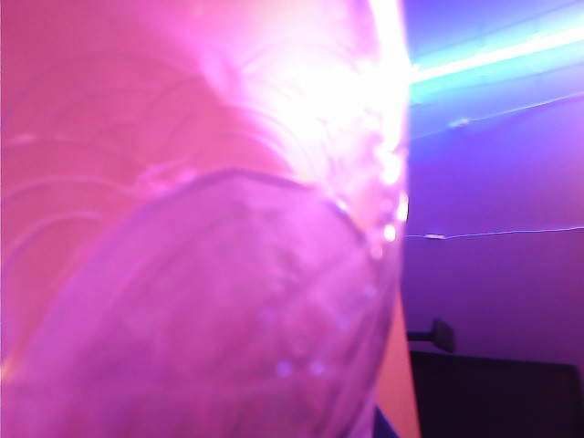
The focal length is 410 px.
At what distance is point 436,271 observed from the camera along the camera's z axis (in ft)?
5.345

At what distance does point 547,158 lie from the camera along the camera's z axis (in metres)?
1.404

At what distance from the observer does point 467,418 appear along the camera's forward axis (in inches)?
52.35

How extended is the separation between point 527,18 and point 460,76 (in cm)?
25.9

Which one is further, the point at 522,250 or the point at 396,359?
the point at 522,250

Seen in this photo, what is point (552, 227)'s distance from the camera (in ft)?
4.670

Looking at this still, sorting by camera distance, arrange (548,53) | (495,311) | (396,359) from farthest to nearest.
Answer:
(495,311) > (548,53) > (396,359)

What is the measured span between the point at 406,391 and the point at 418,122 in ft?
4.107

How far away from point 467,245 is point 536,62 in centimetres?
66.0

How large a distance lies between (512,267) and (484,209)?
0.230m

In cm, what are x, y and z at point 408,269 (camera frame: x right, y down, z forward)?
(44.9, 21.0, 168.0)

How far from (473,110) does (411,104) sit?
21.8 cm

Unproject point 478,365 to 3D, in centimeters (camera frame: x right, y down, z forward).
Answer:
(59.9, 48.8, 137.9)

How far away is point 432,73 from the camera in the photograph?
1.523m

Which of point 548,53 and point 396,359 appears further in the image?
point 548,53

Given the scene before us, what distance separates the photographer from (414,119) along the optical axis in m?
1.586

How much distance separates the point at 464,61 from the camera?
1467 millimetres

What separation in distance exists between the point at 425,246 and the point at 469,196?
25.3 centimetres

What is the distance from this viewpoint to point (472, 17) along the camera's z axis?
1427mm

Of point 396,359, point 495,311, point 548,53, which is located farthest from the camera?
point 495,311

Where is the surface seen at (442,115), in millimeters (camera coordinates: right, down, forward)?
(535, -378, 1538)

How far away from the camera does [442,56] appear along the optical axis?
1496 millimetres

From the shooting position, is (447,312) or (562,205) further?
(447,312)
